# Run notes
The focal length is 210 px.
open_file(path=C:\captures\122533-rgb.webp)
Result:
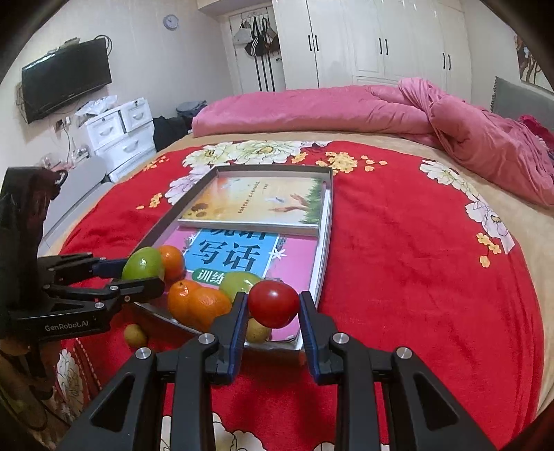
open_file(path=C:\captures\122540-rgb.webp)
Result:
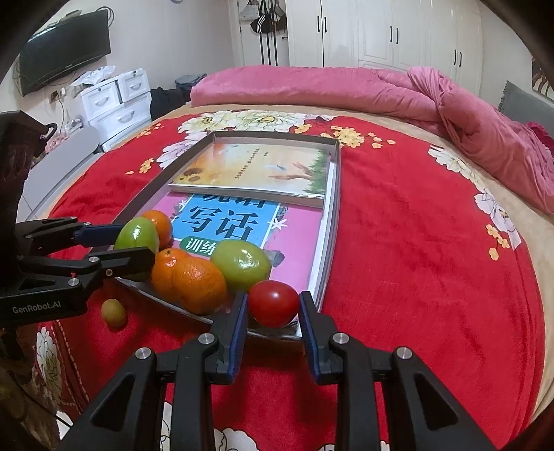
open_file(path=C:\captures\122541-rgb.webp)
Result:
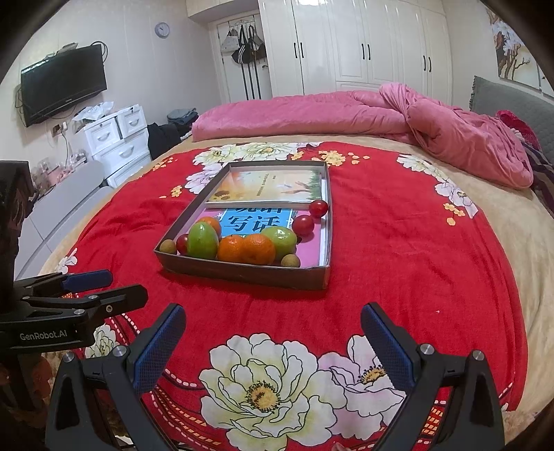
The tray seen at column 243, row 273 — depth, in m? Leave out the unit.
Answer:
0.232
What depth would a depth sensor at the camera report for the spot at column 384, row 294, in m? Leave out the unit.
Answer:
0.204
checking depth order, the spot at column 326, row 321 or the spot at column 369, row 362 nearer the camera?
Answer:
spot at column 369, row 362
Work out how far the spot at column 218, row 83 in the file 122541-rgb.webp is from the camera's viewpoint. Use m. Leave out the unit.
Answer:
2.662
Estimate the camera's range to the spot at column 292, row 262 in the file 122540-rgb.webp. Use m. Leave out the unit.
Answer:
0.183
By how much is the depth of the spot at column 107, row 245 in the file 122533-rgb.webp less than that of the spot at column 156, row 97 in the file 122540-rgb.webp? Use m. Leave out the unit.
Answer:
0.839
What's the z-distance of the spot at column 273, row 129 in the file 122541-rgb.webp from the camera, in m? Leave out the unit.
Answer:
0.728
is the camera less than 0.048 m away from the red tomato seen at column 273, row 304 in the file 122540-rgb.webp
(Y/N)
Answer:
N
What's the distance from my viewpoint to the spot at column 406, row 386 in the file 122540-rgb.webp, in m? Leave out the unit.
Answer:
0.046
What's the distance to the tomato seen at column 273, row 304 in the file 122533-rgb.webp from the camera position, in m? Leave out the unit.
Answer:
0.105
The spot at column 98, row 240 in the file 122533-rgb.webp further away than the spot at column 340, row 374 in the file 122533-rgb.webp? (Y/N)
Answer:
Y
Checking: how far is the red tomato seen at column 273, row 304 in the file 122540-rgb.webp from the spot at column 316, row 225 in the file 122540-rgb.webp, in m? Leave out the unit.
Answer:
0.125
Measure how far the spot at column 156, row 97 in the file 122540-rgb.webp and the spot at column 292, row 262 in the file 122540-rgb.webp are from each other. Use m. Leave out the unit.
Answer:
1.734
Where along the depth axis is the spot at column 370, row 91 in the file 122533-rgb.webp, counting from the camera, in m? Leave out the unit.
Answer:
0.846
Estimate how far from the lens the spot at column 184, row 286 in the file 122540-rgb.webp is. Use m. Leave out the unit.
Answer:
0.117
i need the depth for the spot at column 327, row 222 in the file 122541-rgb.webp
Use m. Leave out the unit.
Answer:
0.296
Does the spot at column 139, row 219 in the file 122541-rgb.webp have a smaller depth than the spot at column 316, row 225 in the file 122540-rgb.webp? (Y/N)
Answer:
N
